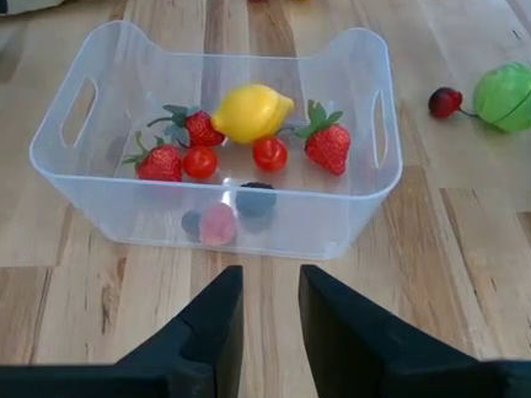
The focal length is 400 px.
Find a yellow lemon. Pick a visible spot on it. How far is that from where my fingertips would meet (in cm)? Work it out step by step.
Where the fingertips would meet: at (277, 282), depth ≈ 10.9 cm
Yellow lemon: at (248, 118), depth ≈ 27.7 cm
Forward = object depth − fingertip depth = 27.7 − 10.9 = 16.8 cm
Right of the fingertips ≈ -0.4 cm
Down from the fingertips ≈ -8.5 cm
Total distance = √(forward² + right² + down²) = √(16.8² + (-0.4)² + (-8.5)²) = 18.8 cm
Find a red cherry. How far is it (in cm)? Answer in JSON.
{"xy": [445, 101], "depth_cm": 31.8}
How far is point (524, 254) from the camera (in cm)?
26.1
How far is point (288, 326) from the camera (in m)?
0.240
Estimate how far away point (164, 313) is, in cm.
24.7
